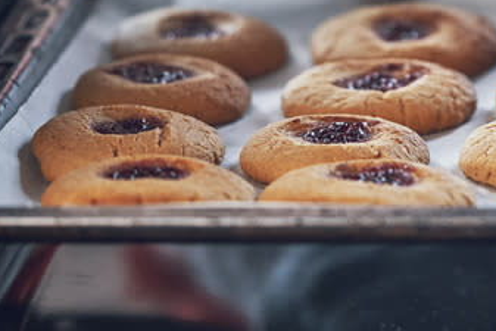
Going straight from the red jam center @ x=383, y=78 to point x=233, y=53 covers 6 cm.
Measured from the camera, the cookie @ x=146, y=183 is 53 cm away.
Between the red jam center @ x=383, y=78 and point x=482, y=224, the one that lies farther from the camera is the red jam center @ x=383, y=78.
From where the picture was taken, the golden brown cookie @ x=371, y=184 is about 54 cm away.
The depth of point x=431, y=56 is 67 cm.
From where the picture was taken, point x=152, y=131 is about 59 cm away.
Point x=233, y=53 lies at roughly 67 cm from the camera.
